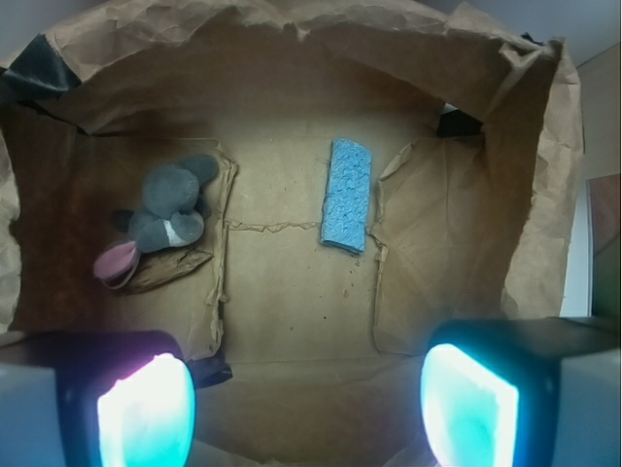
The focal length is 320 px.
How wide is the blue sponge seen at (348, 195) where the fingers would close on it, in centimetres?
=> 2.7 cm
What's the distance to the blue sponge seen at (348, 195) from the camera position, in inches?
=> 7.4 in
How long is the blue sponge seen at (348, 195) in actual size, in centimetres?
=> 6.4 cm
